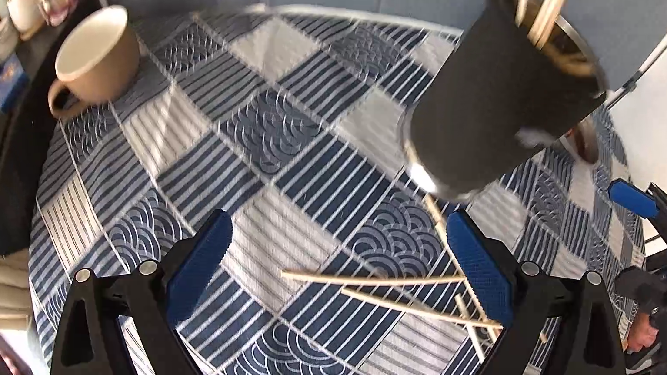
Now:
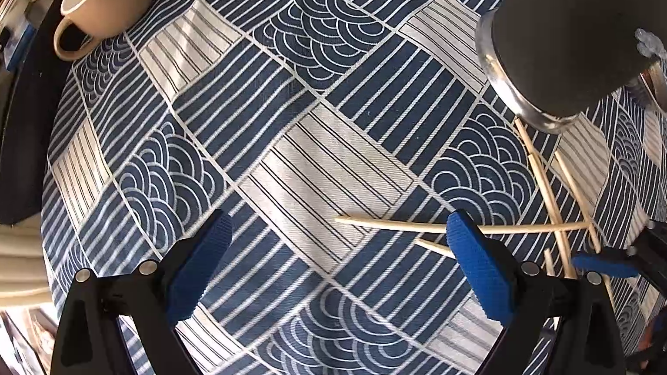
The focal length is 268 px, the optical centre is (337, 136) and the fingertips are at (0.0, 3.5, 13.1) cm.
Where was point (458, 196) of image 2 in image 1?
[374, 258]
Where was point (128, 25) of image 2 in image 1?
[113, 96]
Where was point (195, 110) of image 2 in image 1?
[174, 185]
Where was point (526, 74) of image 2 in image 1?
[437, 159]
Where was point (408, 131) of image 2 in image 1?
[335, 209]
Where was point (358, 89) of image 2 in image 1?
[299, 177]
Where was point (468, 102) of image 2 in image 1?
[384, 186]
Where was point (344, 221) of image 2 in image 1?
[287, 275]
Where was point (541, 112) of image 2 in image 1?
[450, 187]
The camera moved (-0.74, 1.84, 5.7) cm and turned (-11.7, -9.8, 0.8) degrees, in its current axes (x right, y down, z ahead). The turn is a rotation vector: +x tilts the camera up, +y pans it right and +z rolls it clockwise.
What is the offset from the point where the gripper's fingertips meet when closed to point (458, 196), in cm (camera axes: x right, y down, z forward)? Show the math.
Same point in image 1: (374, 258)
Lens distortion: too large to triangulate
Depth by eye: about 14.4 cm
Right of the camera: about 7.1 cm
Down from the camera: about 3.6 cm
From the fingertips = (right, down, depth) - fingertips = (7.1, 3.6, 14.4) - (0.0, 3.5, 13.1) = (7.1, 0.1, 1.3) cm
Is that point where the fingertips would close? no
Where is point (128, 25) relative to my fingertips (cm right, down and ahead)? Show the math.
Same point in image 1: (113, 96)
Lens distortion: significant, but it mostly cancels in the depth
Corrected for the turn = (113, 96) rotated by (11.7, 9.8, -0.8) degrees = (173, 48)
Shift in x = 173 - 128 = 45 px
Pixels from centre = 173 - 337 = -164 px
Depth = (focal length * move right - pixels from centre * move ahead) / shift = (268 * (-0.74) - (-164) * 5.7) / 45 = (-198.32 - (-934.8)) / 45 = 736.48 / 45 = 16.4 cm
Right of the camera: about -18.1 cm
Down from the camera: about -9.6 cm
From the fingertips = (right, down, depth) - fingertips = (-18.1, -9.6, 16.4) - (0.0, 3.5, 13.1) = (-18.1, -13.1, 3.3) cm
Is that point where the fingertips would close? no
